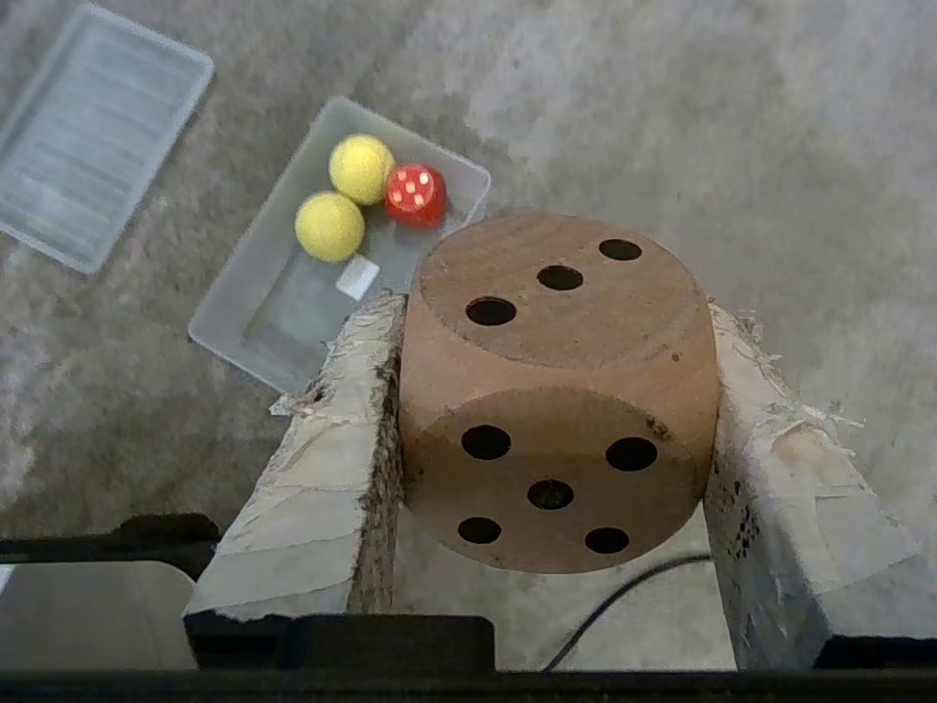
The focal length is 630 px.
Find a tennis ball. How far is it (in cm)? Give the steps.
Position in the image: (330, 218)
Opposite edges: (297, 210), (360, 242)
Size in the image = sqrt((360 - 297)^2 + (242 - 210)^2) = 71 px
Physical size ≈ 6.6 cm
Distance from the camera = focal length * physical size / size in the image = 630 * 6.6 / 71 = 58.6 cm
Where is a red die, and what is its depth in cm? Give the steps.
Position in the image: (417, 184)
Opposite edges: (413, 226), (418, 164)
Size in the image = sqrt((418 - 413)^2 + (226 - 164)^2) = 62 px
Physical size ≈ 5.9 cm
Distance from the camera = focal length * physical size / size in the image = 630 * 5.9 / 62 = 60.0 cm
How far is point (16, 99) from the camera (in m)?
0.71
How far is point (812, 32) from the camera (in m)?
0.67
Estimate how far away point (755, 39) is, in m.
0.67
